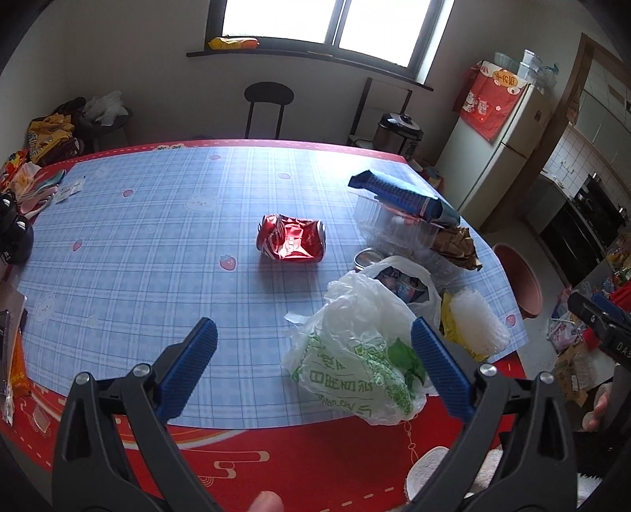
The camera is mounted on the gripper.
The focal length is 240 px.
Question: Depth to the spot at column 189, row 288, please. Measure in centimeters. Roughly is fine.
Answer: It's about 31 cm away.

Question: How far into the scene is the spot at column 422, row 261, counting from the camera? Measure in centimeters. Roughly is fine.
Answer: 39 cm, roughly.

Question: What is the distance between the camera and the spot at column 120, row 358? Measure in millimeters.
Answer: The camera is 217 mm from the spot at column 120, row 358.

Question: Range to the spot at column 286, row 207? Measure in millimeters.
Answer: That's 452 mm.

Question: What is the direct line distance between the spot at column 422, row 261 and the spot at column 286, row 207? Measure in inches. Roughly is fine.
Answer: Just about 10 in.

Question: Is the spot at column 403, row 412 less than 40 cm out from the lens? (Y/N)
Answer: Y.

